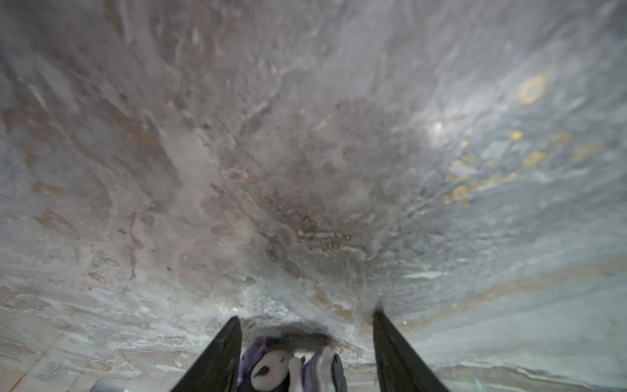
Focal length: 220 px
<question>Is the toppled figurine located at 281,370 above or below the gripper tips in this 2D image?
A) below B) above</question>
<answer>A</answer>
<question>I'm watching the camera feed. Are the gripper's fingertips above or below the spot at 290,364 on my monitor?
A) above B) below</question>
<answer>A</answer>
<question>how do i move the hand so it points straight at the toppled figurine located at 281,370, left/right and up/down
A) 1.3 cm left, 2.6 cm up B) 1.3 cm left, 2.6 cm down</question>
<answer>B</answer>
